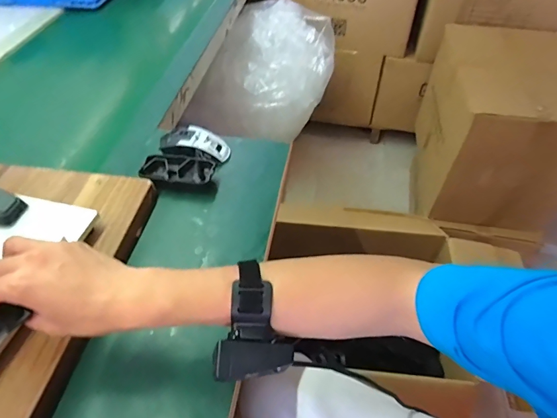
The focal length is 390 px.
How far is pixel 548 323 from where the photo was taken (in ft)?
0.90

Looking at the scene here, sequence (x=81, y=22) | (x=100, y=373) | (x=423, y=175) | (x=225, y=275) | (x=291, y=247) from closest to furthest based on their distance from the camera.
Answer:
(x=225, y=275)
(x=100, y=373)
(x=291, y=247)
(x=81, y=22)
(x=423, y=175)

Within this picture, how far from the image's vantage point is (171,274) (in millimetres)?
362

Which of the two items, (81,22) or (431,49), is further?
(431,49)

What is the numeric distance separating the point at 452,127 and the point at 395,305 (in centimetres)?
91.5

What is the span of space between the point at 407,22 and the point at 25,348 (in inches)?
58.24

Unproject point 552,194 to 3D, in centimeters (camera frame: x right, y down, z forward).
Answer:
(84.0, -4.4, 119.2)

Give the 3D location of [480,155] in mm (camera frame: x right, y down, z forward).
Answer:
(588, -155, 1133)

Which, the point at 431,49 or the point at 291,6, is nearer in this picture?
the point at 291,6

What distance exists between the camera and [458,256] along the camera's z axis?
3.231ft

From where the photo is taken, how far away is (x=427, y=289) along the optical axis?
333 mm

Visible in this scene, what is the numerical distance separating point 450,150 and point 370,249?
0.41 m

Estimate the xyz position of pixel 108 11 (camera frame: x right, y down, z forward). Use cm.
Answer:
(-53.6, -62.1, 122.5)

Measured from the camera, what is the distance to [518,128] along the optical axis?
3.382 feet

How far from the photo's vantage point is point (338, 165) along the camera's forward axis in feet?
6.47

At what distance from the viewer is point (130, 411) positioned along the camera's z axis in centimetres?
40.5

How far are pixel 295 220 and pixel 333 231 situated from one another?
0.346 feet

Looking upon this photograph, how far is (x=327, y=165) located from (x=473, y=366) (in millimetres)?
1706

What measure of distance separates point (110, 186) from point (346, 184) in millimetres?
1557

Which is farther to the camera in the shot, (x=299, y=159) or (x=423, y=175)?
(x=299, y=159)

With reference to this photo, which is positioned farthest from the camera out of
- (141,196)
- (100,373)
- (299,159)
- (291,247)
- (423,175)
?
(299,159)

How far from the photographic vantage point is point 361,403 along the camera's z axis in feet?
1.62

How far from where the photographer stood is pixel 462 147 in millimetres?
1105
